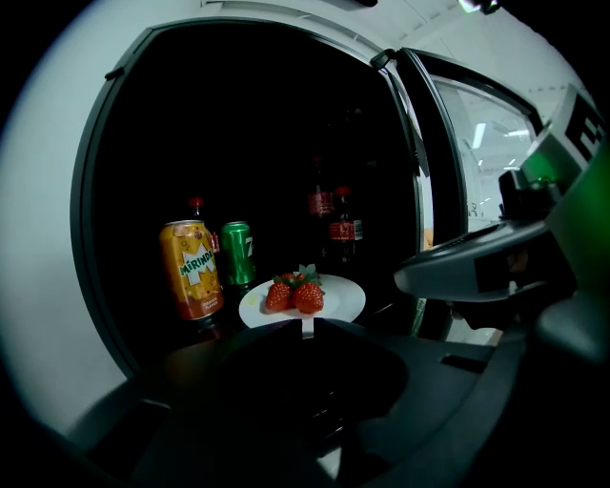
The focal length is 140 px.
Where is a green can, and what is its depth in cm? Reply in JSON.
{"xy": [237, 252], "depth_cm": 21.8}
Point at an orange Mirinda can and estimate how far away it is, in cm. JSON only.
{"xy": [192, 271], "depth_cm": 11.8}
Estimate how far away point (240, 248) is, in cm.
21.9
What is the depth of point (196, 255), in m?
0.123
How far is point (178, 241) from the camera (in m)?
0.110
